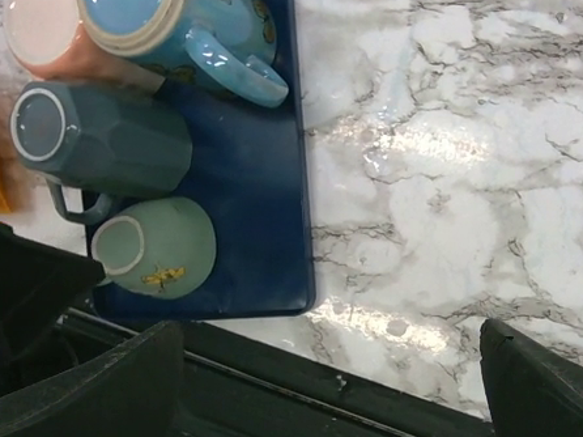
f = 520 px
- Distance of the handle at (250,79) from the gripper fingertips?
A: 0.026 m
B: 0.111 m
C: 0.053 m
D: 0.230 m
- D
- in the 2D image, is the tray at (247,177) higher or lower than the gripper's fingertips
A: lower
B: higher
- B
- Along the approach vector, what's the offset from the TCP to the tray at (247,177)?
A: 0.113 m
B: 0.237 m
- B
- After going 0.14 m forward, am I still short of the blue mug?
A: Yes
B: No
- A
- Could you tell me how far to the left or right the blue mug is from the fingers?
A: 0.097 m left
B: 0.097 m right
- A
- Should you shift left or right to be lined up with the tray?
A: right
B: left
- B
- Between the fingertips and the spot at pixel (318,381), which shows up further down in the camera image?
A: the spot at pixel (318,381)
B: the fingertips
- A
